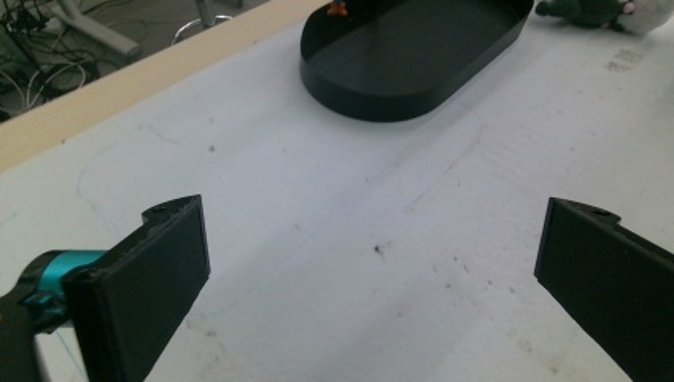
Question: need distance the tray at (374, 99) to the point at (166, 59)
A: 15.2 in
B: 9.7 in
Answer: B: 9.7 in

Question: Report the depth value at the tray at (374, 99).
A: 21.0 in
B: 5.8 in
C: 11.0 in
D: 40.1 in
Answer: C: 11.0 in

Question: Depth reading at the point at (331, 245)?
A: 4.2 in
B: 9.2 in
Answer: B: 9.2 in

Question: depth check: the point at (96, 128) vs the point at (29, 93), which is farther
A: the point at (29, 93)
B: the point at (96, 128)
Answer: A: the point at (29, 93)

Question: Determine whether the point at (339, 104) or the point at (525, 306) is closer to the camera.
A: the point at (339, 104)
B: the point at (525, 306)
Answer: B: the point at (525, 306)

Question: How much distance separates the camera from the point at (166, 59)?
A: 26.9 in
B: 14.7 in
C: 8.0 in
Answer: B: 14.7 in

